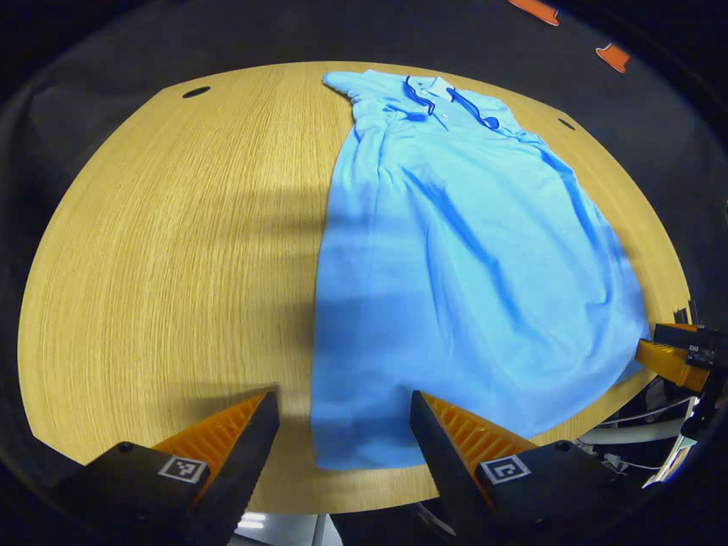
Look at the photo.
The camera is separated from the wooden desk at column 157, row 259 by 6.8 inches.
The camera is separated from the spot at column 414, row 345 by 6.4 inches.
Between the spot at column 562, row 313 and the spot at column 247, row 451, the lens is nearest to the spot at column 247, row 451.
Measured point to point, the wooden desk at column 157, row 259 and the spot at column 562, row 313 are 13.2 inches apart.
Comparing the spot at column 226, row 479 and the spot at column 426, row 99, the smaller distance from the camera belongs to the spot at column 226, row 479.
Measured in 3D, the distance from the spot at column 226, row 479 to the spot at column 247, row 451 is 1.1 inches.
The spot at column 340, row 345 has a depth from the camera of 6.3 inches.
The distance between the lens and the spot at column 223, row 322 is 6.3 inches.
